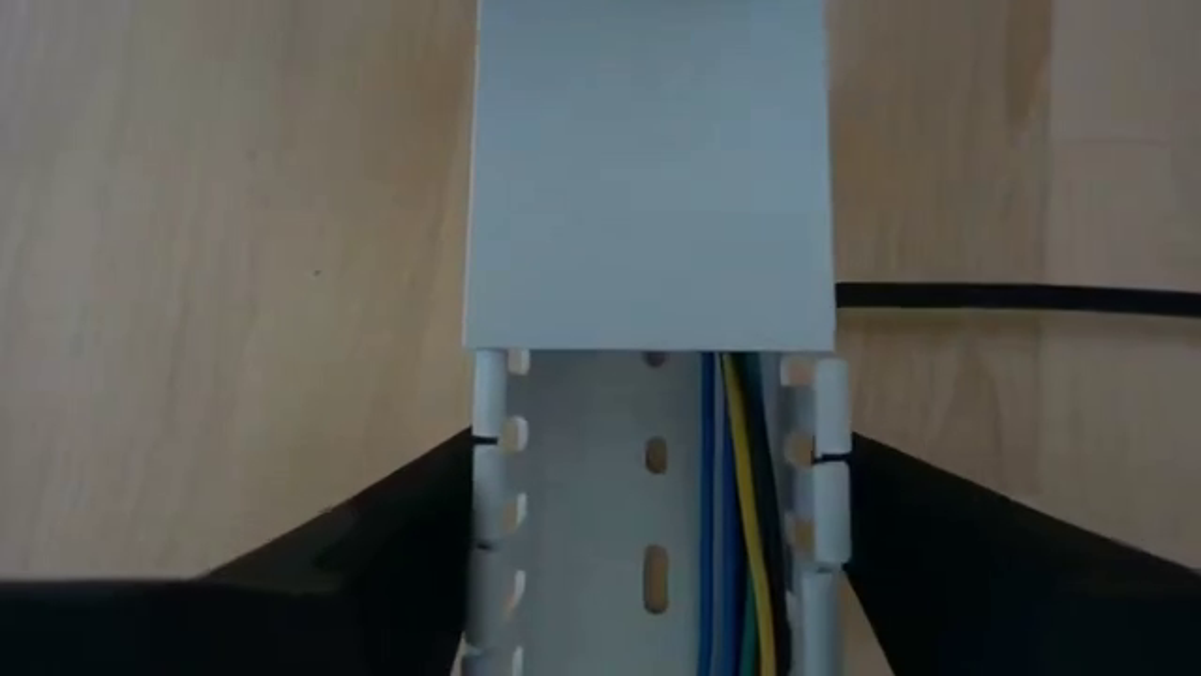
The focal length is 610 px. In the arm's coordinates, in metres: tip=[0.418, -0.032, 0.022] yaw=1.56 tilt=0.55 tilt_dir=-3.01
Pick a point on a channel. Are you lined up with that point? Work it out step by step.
Channel: pixel (648, 489)
Going straight down, the gripper lands at: (661, 450)
Error right in the picture ≈ -0.003 m
Error up in the picture ≈ -0.007 m
Picture right, in the arm's axes = (cos(yaw), sin(yaw)) = (cos(1.56), sin(1.56)) = (0.011, 1.000)
Picture up, in the arm's axes = (-sin(yaw), cos(yaw)) = (-1.000, 0.011)
Move = error right × picture right + error up × picture up = -0.003 × (0.011, 1.000) + (-0.007) × (-1.000, 0.011) = (0.007, -0.003) m
Goal = tip + move = (0.418, -0.032) + (0.007, -0.003) = (0.425, -0.035) m
Length of the move = √(0.007² + (-0.003)²) = 0.008 m
Lined up (within 0.02 m)? 0.008 < 0.02, so yes
